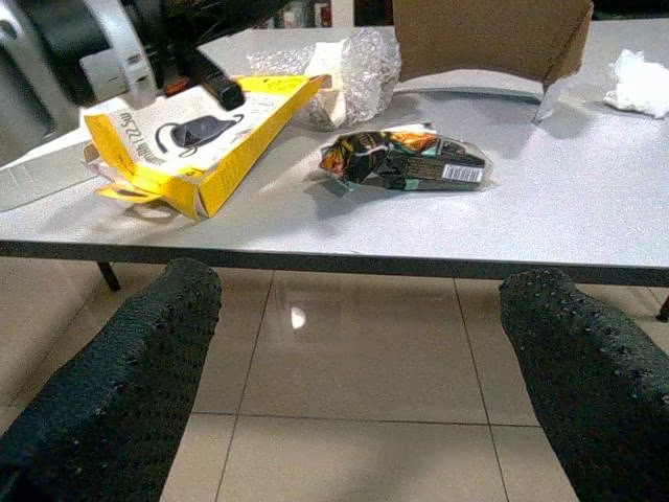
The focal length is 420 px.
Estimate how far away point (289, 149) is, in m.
0.364
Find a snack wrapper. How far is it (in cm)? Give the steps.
Pixel: (409, 160)
Opposite edges: (321, 157), (485, 157)
Size in pixels = 485 - 321 = 164 px
Real size ≈ 11.5 cm
Distance from the camera = focal length · real size / size in pixels = 420 · 11.5 / 164 = 29.5 cm
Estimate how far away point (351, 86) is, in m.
0.365
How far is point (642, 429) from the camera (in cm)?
5.9
